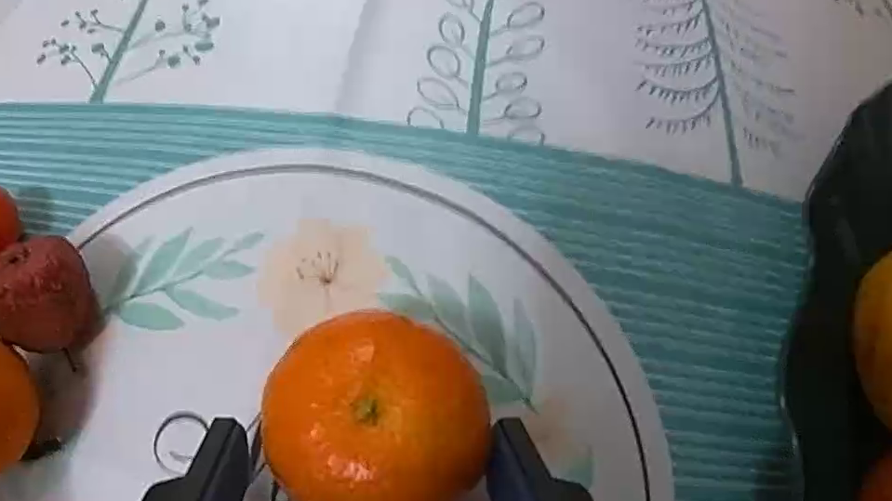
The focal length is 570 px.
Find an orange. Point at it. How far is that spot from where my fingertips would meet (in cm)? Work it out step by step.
Where the fingertips would meet: pixel (371, 439), depth ≈ 12.9 cm
Orange: pixel (371, 408), depth ≈ 9.7 cm
Forward = object depth − fingertip depth = 9.7 − 12.9 = -3.2 cm
Right of the fingertips ≈ 0.0 cm
Down from the fingertips ≈ -1.5 cm
Total distance = √(forward² + right² + down²) = √((-3.2)² + 0.0² + (-1.5)²) = 3.5 cm
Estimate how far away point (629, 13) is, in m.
0.159
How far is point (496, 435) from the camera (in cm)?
10.8
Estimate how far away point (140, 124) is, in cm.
16.7
